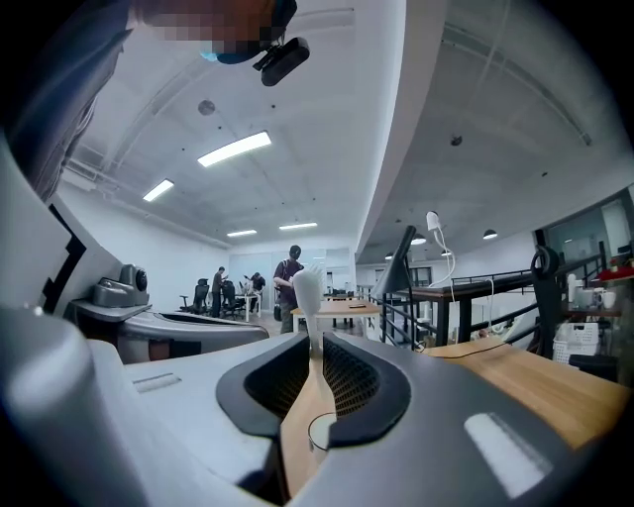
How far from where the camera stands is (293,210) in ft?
15.155

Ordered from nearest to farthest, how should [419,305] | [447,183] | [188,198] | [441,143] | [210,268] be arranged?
[441,143] < [447,183] < [188,198] < [210,268] < [419,305]

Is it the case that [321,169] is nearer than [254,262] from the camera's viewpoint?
Yes

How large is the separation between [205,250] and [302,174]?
14.818 feet

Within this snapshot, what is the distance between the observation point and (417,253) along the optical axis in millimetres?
4966

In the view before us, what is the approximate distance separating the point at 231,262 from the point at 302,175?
4305 millimetres

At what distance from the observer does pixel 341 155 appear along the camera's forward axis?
8.543 feet

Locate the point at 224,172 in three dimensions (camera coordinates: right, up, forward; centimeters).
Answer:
(-217.9, 196.4, 286.9)

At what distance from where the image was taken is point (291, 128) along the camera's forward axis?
79.54 inches

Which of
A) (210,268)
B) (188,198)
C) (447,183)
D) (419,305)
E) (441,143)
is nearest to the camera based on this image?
(441,143)

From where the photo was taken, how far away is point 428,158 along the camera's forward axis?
2.201 m

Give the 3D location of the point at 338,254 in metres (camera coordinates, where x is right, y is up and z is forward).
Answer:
(0.679, 0.090, 5.160)

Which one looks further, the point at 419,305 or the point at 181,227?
the point at 419,305

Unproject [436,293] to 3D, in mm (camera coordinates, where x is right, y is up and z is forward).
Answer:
(600, -184, 642)

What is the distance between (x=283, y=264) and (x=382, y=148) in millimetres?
1869

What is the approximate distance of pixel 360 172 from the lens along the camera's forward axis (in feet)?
9.849

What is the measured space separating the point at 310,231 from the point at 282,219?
1.082 m

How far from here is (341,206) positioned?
4.325 m

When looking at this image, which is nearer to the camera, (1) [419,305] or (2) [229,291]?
(2) [229,291]

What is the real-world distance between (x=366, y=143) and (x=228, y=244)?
18.646 ft

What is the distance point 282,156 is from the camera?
2.641m

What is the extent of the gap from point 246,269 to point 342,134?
5.122 metres

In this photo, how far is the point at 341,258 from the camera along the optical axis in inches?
201.22
